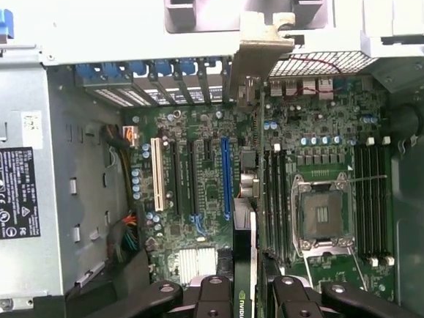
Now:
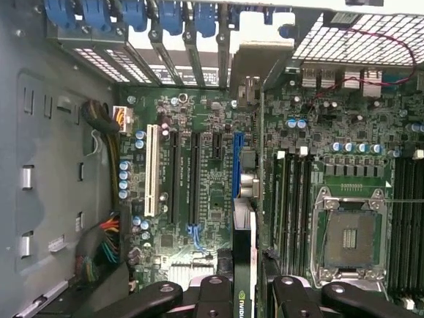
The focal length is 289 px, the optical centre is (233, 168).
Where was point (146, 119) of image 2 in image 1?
[149, 133]
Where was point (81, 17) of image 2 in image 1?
[99, 69]
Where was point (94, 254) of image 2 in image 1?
[120, 241]
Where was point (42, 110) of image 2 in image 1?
[77, 137]
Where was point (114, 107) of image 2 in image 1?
[124, 127]
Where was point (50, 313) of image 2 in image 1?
[98, 280]
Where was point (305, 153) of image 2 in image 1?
[278, 149]
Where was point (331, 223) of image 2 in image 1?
[306, 204]
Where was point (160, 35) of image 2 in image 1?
[156, 76]
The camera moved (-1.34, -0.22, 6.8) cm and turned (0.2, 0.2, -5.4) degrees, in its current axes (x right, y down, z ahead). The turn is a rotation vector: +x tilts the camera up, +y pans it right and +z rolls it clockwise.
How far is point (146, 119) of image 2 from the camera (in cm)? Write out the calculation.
Same point in image 1: (149, 133)
Lens distortion: small
Corrected for the turn = (149, 133) rotated by (-0.2, -0.2, 5.4) degrees = (152, 126)
Shift in y = 126 − 119 = 7 px, too small to triangulate
Estimated depth ≈ 27.9 cm
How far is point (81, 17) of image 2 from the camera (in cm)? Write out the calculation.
Same point in image 1: (99, 69)
Lens distortion: small
Corrected for the turn = (99, 69) rotated by (-0.2, -0.2, 5.4) degrees = (108, 58)
Shift in y = 58 − 17 = 41 px
Pixels from centre = 58 − 168 = -110 px
Depth = (focal length × move down − pixels from centre × move ahead) / shift = (289 × (-0.22) − (-110) × 6.8) / 41 = (-63.58 − (-748)) / 41 = 684.42 / 41 = 16.7 cm
